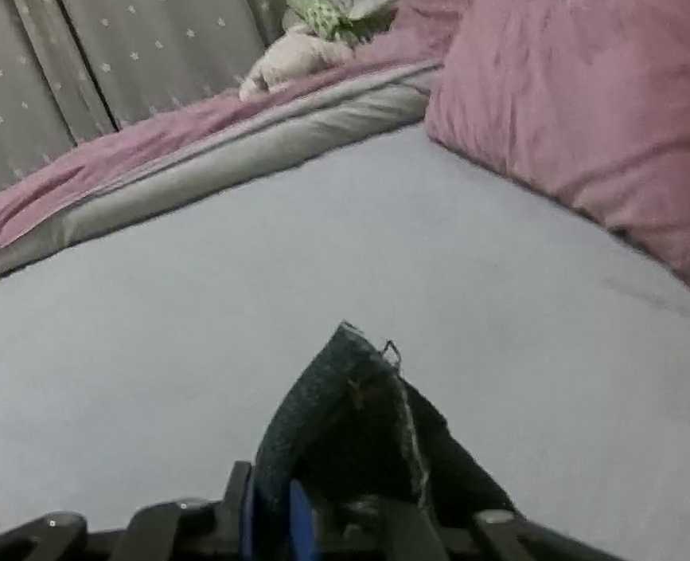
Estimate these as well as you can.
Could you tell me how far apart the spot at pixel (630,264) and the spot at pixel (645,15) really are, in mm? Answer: 226 millimetres
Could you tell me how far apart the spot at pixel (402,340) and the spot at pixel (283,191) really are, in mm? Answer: 472 millimetres
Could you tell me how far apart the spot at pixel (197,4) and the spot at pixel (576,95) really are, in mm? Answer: 2023 millimetres
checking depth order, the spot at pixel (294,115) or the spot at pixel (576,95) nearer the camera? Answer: the spot at pixel (576,95)
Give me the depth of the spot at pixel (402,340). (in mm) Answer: 511 millimetres
